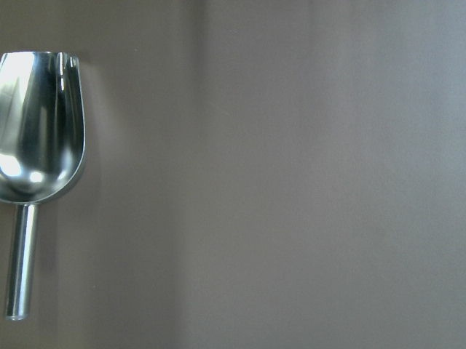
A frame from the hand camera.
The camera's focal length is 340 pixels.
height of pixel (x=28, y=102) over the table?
It's 18 millimeters up.

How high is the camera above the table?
The camera is at 327 millimeters.

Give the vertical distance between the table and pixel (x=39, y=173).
It's 21 millimeters up.

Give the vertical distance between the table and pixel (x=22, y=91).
Its height is 17 millimeters.

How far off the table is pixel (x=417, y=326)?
Its height is 0 millimeters.

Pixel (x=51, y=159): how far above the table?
Its height is 17 millimeters.

